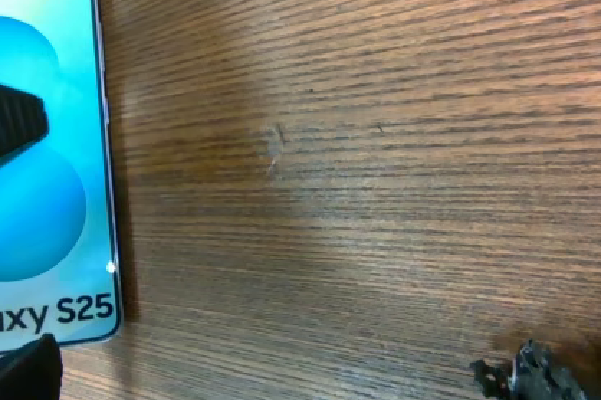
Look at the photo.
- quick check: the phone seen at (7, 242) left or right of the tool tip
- Left, judging by the image.
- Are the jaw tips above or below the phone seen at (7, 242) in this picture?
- In the picture, the jaw tips are below the phone seen at (7, 242).
